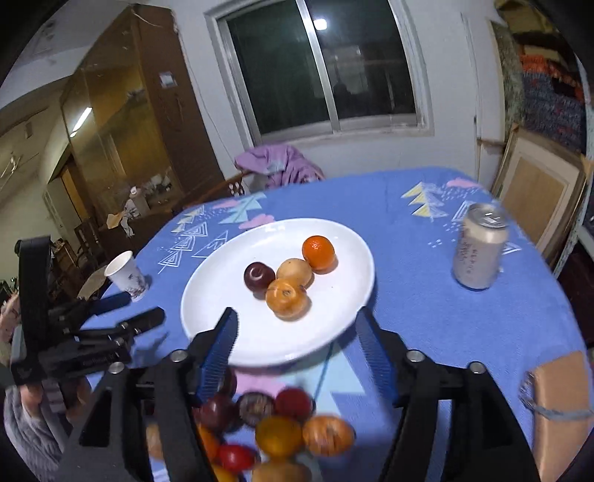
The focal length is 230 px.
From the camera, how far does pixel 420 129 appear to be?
1042 millimetres

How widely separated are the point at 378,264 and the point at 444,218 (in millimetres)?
164

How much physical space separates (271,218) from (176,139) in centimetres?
101.0

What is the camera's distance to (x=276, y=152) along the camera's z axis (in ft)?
3.455

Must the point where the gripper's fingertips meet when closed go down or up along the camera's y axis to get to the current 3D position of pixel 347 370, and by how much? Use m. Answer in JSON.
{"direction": "down", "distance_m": 0.077}

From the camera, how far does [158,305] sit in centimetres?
34.4

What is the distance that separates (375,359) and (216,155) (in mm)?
1596

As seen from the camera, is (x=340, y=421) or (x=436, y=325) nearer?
(x=340, y=421)

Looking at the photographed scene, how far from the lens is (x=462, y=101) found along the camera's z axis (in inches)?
31.92

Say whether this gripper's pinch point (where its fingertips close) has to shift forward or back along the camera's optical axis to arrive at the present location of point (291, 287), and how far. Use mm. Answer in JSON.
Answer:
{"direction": "forward", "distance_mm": 118}

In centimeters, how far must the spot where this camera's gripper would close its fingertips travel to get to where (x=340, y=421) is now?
10.0

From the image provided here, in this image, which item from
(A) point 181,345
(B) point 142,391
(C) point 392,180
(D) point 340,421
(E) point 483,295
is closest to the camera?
(B) point 142,391

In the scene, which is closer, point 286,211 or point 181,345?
point 181,345

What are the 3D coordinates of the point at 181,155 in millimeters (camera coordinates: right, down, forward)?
(-665, -555, 1092)

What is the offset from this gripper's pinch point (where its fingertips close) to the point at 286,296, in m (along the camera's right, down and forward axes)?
(-0.014, 0.010, 0.113)

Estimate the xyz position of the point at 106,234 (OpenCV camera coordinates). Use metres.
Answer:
(-1.462, -0.145, 1.280)

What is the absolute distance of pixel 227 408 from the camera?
160mm

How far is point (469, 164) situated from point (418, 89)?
0.542 metres

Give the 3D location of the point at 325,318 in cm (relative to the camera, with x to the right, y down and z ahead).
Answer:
(3.0, 7.3, 24.5)

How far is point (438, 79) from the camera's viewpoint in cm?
79.2

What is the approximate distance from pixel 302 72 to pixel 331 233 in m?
1.298

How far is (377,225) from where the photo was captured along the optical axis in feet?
1.209

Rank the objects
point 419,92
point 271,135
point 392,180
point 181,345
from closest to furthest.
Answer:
point 181,345 → point 392,180 → point 419,92 → point 271,135

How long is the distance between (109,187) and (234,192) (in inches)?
50.30

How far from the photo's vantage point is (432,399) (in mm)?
52

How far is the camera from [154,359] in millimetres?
249

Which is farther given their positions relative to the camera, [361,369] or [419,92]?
[419,92]
